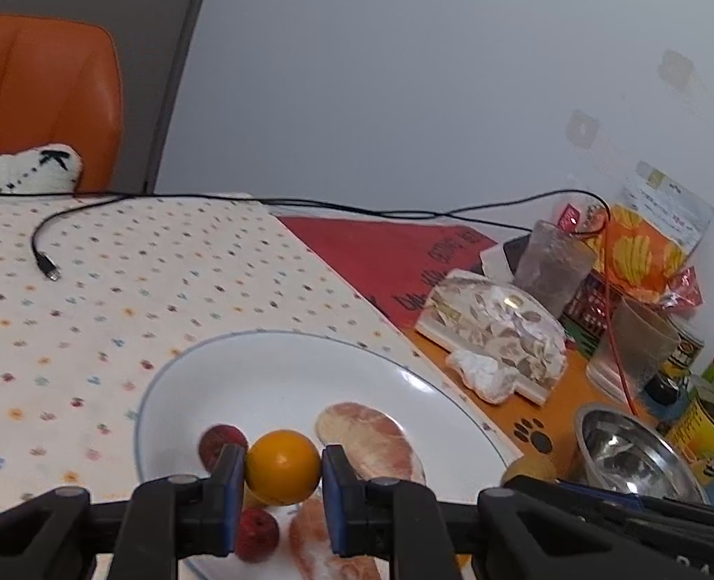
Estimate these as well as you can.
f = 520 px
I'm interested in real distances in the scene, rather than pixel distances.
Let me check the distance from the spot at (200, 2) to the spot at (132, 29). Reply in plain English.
The segment joining the spot at (200, 2) and the spot at (132, 29) has a length of 25.9 cm.

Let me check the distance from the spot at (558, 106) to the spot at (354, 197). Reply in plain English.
The segment joining the spot at (558, 106) and the spot at (354, 197) has a length of 50.6 cm.

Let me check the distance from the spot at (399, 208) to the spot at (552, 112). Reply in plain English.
The segment joining the spot at (399, 208) and the spot at (552, 112) has a length of 38.5 cm.

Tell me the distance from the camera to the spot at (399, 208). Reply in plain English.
The camera sees the spot at (399, 208) at a depth of 108.1 cm.

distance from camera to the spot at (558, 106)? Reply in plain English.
The picture puts the spot at (558, 106) at a depth of 82.5 cm.

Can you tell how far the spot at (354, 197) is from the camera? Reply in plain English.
The distance from the camera to the spot at (354, 197) is 116.3 cm.

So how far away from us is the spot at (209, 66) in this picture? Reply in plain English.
The estimated depth of the spot at (209, 66) from the camera is 152.2 cm.

